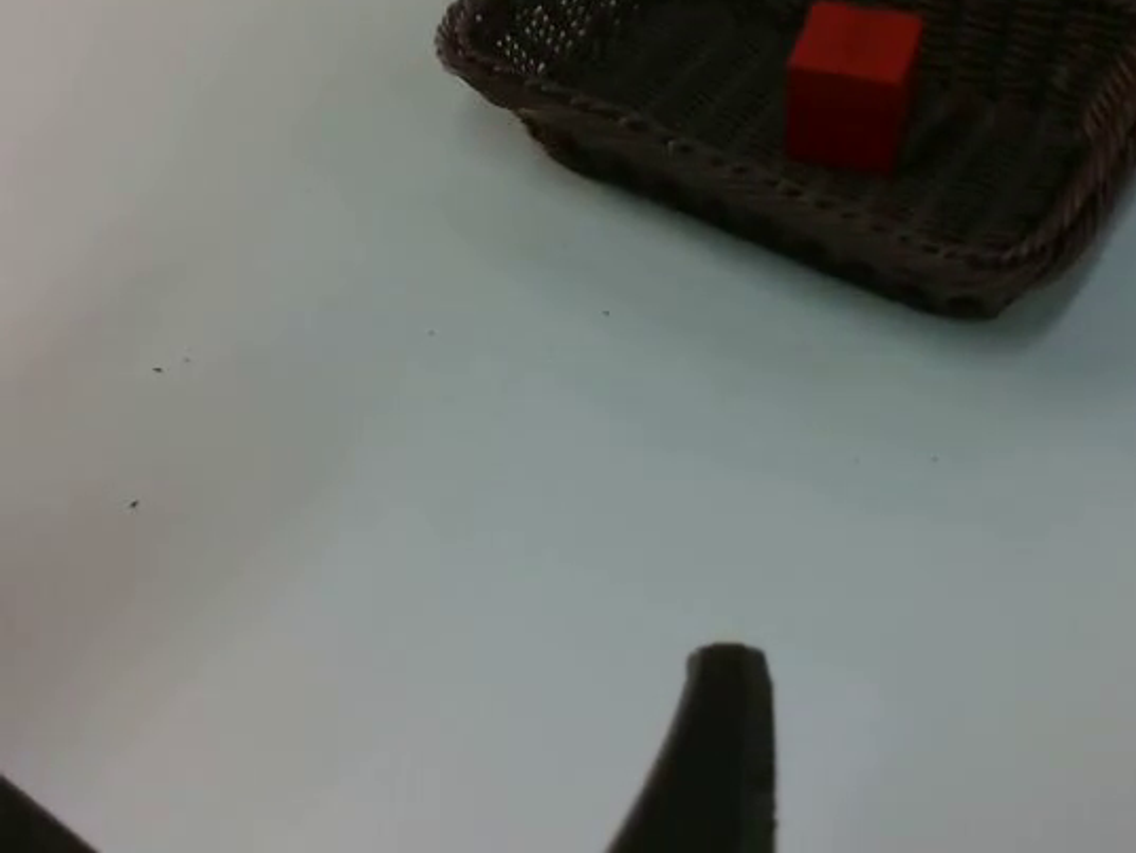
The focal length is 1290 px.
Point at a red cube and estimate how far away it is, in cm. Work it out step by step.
Location: (851, 85)
Edges: (836, 168), (862, 5)
Size in pixels = √((862 − 836)² + (168 − 5)²) = 165 px
Real size ≈ 7.0 cm
Depth = focal length × real size / size in pixels = 1290 × 7.0 / 165 = 54.7 cm
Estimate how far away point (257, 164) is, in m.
0.604
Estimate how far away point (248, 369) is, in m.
0.520
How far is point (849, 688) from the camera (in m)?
0.421
